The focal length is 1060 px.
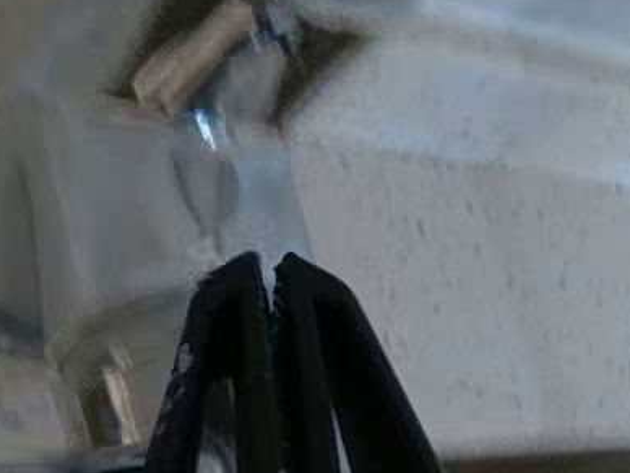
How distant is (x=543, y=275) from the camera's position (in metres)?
0.368

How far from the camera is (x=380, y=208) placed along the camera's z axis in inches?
13.20

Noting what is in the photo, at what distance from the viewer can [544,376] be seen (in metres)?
0.345

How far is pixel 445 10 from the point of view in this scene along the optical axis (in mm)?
324

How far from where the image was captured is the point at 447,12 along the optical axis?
324 mm

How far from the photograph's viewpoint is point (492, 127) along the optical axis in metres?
0.362

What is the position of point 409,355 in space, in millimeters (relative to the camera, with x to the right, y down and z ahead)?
(27, 35, 314)

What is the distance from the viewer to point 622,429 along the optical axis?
356 mm

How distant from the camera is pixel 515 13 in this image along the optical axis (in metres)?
0.333

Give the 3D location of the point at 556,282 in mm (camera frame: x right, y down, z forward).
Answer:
(80, 16, 370)

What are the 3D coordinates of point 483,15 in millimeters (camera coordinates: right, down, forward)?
(48, -64, 329)

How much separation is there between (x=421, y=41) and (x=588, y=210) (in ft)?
0.373

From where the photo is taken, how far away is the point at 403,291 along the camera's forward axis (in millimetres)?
324
